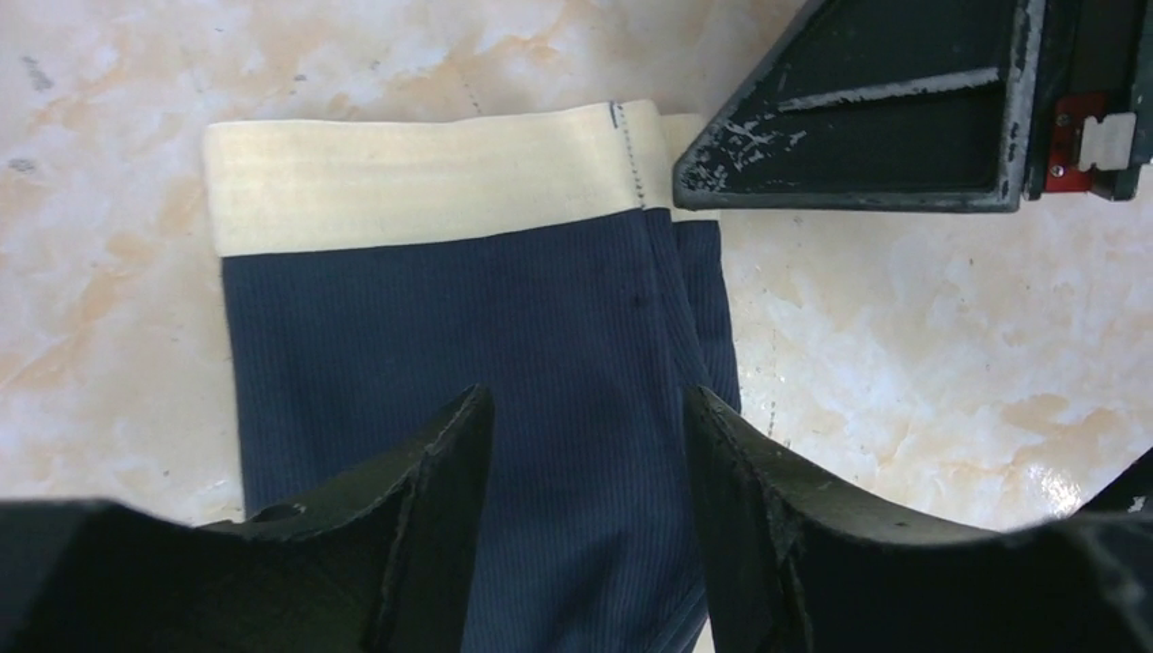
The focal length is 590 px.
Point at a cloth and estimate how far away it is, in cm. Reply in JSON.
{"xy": [454, 252], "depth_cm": 16.8}
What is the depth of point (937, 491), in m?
0.215
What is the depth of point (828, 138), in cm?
13.4
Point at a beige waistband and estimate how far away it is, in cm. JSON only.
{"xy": [322, 184], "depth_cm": 16.1}
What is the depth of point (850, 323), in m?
0.208
